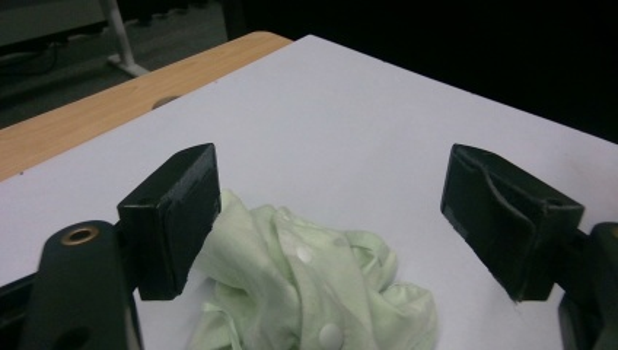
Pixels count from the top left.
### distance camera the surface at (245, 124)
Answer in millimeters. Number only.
318

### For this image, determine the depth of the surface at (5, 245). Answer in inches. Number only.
7.9

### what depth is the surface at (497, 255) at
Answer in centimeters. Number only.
8.2

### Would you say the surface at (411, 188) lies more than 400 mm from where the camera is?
no

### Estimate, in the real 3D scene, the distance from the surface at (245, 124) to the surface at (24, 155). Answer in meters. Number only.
0.195

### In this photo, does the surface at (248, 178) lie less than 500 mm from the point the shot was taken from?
yes

